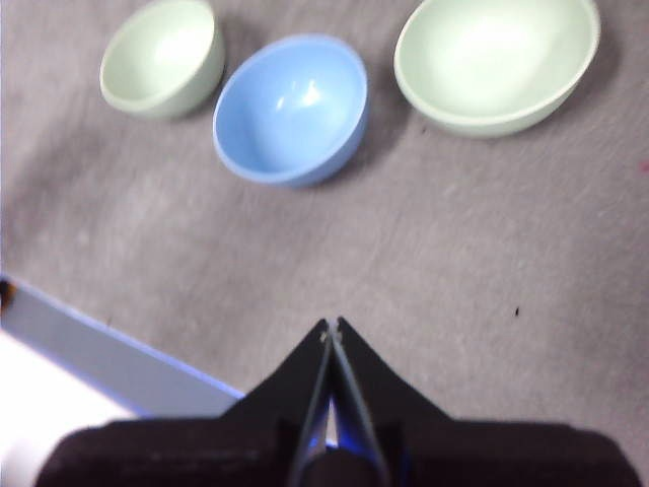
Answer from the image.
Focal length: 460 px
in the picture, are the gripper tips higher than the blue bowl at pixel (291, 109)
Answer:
No
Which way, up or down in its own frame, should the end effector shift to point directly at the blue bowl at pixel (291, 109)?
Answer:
Up
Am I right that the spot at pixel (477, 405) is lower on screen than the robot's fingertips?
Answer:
Yes
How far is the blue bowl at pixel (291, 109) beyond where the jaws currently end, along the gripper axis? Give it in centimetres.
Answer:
32.5 centimetres
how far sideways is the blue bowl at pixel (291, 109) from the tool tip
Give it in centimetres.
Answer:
Left by 3.7 centimetres
